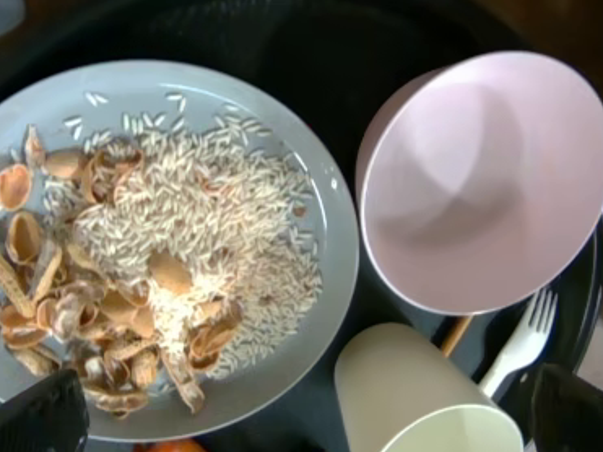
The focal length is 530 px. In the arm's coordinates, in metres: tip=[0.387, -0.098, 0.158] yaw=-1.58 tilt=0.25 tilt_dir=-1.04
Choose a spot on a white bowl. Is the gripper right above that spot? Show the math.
White bowl: pixel (483, 168)
Where the gripper would land: (238, 175)
Gap right in the picture ≈ 0.126 m
Gap up in the picture ≈ -0.005 m
Picture right, in the arm's axes = (cos(yaw), sin(yaw)) = (cos(-1.58), sin(-1.58)) = (-0.009, -1.000)
Picture up, in the arm's axes = (-sin(yaw), cos(yaw)) = (1.000, -0.009)
Move = gap right × picture right + gap up × picture up = 0.126 × (-0.009, -1.000) + (-0.005) × (1.000, -0.009) = (-0.006, -0.126) m
Goal = tip + move = (0.387, -0.098) + (-0.006, -0.126) = (0.381, -0.224) m
Length of the move = √((-0.006)² + (-0.126)²) = 0.126 m
Lined up (within 0.02 m)? 0.126 ≥ 0.02, so no
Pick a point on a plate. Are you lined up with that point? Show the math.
Plate: pixel (101, 91)
Where the gripper would land: (238, 175)
Gap right in the picture ≈ -0.054 m
Gap up in the picture ≈ 0.039 m
Picture right, in the arm's axes = (cos(yaw), sin(yaw)) = (cos(-1.58), sin(-1.58)) = (-0.009, -1.000)
Picture up, in the arm's axes = (-sin(yaw), cos(yaw)) = (1.000, -0.009)
Move = gap right × picture right + gap up × picture up = -0.054 × (-0.009, -1.000) + 0.039 × (1.000, -0.009) = (0.039, 0.054) m
Goal = tip + move = (0.387, -0.098) + (0.039, 0.054) = (0.426, -0.044) m
Length of the move = √(0.039² + 0.054²) = 0.067 m
Lined up (within 0.02 m)? 0.067 ≥ 0.02, so no
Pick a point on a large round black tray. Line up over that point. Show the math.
Large round black tray: pixel (324, 30)
Where the gripper would land: (238, 175)
Gap right in the picture ≈ 0.041 m
Gap up in the picture ≈ 0.062 m
Picture right, in the arm's axes = (cos(yaw), sin(yaw)) = (cos(-1.58), sin(-1.58)) = (-0.009, -1.000)
Picture up, in the arm's axes = (-sin(yaw), cos(yaw)) = (1.000, -0.009)
Move = gap right × picture right + gap up × picture up = 0.041 × (-0.009, -1.000) + 0.062 × (1.000, -0.009) = (0.062, -0.042) m
Goal = tip + move = (0.387, -0.098) + (0.062, -0.042) = (0.449, -0.140) m
Length of the move = √(0.062² + (-0.042)²) = 0.075 m
Lined up before moving (within 0.02 m)? 0.075 ≥ 0.02, so no
